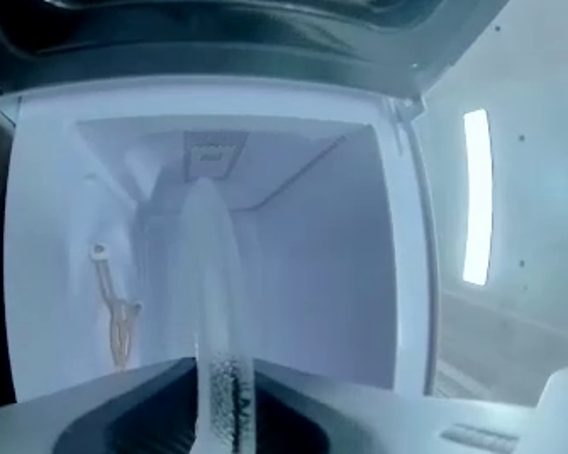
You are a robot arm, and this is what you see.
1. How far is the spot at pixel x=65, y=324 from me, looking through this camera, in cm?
approx. 9.1 cm
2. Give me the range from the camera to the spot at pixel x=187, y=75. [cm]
approx. 10.5 cm
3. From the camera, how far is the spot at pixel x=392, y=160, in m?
approx. 0.151 m
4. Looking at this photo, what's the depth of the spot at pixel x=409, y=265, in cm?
approx. 14.5 cm
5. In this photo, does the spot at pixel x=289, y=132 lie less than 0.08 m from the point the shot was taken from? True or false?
false
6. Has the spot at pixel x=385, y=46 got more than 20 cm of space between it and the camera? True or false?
false
